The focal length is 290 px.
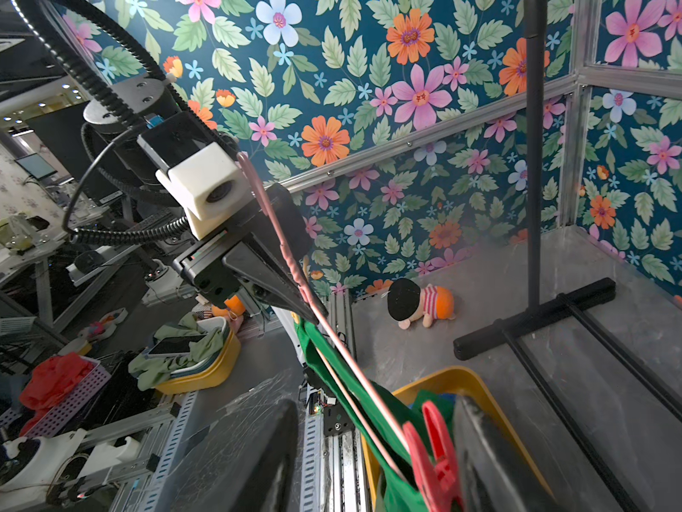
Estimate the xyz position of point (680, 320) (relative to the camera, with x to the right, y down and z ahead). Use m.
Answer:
(0.707, 0.126, 0.530)

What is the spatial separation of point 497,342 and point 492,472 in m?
0.673

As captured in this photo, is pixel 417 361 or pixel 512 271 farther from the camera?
pixel 512 271

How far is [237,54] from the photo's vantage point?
62.1 centimetres

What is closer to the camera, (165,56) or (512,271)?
(165,56)

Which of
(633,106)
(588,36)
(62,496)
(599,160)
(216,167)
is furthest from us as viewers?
(62,496)

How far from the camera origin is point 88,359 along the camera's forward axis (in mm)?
1385

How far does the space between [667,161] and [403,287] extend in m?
0.592

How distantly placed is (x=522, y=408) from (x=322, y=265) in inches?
24.48

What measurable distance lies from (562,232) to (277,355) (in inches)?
36.80

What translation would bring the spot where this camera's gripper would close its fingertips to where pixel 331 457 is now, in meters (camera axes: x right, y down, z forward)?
(-0.026, 0.334, 0.501)

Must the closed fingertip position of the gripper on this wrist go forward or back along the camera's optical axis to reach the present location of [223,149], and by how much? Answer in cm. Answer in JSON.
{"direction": "forward", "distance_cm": 8.8}

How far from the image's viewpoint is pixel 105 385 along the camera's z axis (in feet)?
4.513

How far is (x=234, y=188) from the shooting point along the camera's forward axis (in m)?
0.187

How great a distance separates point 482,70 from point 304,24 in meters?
0.412

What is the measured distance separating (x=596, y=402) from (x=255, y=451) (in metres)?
0.681

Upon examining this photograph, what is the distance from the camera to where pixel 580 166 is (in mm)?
724

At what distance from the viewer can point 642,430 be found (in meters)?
0.439

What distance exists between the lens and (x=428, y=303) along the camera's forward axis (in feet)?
2.376

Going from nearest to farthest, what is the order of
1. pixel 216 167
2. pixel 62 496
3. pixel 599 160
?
pixel 216 167, pixel 599 160, pixel 62 496

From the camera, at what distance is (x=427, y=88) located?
0.656m

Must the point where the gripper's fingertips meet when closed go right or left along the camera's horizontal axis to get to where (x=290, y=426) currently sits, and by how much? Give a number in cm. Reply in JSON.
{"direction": "left", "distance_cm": 2.5}

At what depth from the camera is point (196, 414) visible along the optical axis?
0.824 metres

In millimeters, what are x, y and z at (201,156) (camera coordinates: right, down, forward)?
(-77, -52, 167)

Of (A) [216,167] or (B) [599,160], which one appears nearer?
(A) [216,167]

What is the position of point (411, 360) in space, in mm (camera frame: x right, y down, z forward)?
(179, 241, 701)

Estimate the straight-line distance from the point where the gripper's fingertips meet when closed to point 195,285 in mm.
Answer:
177
